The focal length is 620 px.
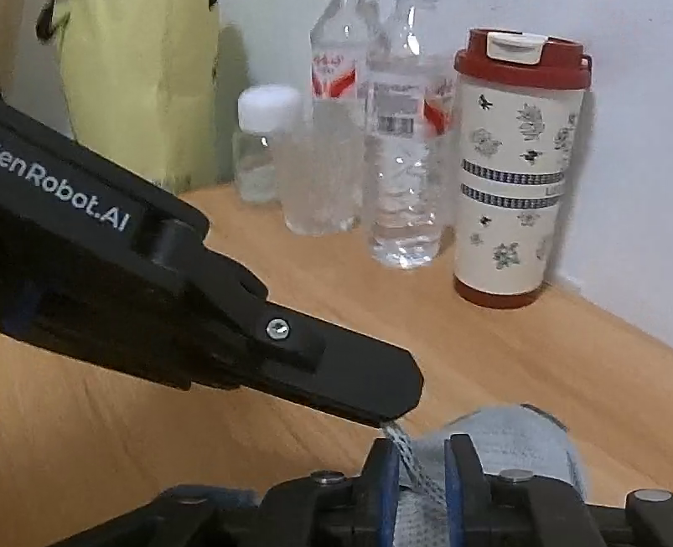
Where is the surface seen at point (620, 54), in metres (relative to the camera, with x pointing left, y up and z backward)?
(-0.179, 0.146, -0.357)

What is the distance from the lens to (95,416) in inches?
13.28

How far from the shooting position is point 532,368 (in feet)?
1.206

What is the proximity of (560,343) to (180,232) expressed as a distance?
329mm

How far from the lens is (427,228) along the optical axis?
1.571 feet

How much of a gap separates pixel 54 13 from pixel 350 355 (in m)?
0.616

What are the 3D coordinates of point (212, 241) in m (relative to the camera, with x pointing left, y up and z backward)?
(0.108, 0.028, -0.534)

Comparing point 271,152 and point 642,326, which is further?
point 271,152

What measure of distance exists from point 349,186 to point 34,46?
0.641 m

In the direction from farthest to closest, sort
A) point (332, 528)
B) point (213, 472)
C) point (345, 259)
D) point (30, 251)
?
point (345, 259)
point (213, 472)
point (30, 251)
point (332, 528)

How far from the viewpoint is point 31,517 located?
27.0 centimetres

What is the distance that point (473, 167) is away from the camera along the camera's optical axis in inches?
15.46

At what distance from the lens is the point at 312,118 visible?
563mm

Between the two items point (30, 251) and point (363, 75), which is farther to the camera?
point (363, 75)

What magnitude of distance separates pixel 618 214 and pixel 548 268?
0.083 metres

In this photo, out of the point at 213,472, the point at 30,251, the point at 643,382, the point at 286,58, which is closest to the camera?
the point at 30,251

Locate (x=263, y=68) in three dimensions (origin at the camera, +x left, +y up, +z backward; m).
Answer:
(0.098, 0.260, -0.764)

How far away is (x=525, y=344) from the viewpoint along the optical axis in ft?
1.281

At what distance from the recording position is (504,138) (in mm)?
369

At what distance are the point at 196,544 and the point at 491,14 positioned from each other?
45.3 cm

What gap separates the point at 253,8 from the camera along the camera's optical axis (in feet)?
2.473

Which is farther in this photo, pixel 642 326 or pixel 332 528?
pixel 642 326

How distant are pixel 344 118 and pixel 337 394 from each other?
1.414ft
